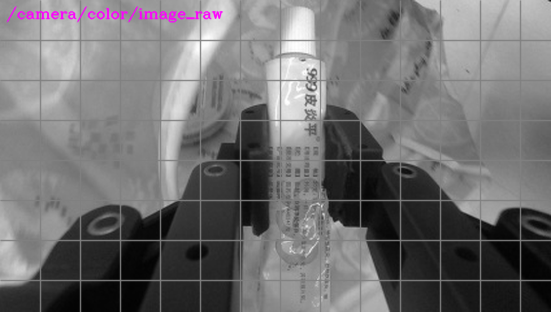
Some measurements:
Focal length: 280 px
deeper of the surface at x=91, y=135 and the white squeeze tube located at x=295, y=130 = The surface at x=91, y=135
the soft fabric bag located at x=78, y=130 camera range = 19.8 centimeters
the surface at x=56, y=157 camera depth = 19.0 centimeters
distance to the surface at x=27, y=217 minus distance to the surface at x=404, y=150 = -5.9 centimeters
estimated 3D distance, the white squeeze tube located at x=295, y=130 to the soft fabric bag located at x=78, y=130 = 17.7 centimeters
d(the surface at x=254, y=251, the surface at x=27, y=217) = 14.2 centimeters
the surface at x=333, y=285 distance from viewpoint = 18.4 centimeters
